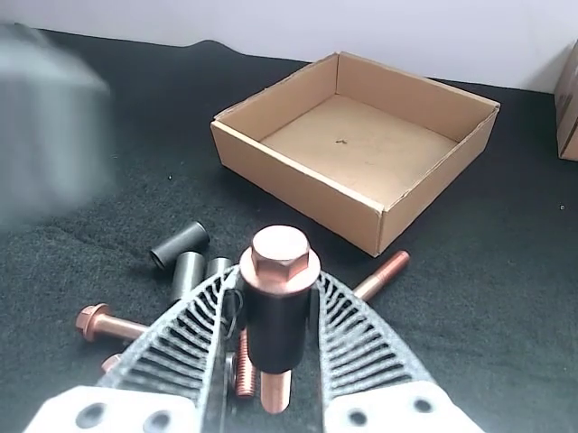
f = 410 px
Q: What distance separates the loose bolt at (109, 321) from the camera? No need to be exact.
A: 22 cm
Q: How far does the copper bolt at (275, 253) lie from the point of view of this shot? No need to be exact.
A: 11 cm
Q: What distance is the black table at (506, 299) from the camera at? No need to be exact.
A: 23 cm
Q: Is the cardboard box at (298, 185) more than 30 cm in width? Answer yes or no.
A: no
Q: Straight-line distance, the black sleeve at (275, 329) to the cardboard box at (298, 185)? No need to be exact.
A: 16 cm
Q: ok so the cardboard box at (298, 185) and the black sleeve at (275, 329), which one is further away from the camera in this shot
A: the cardboard box
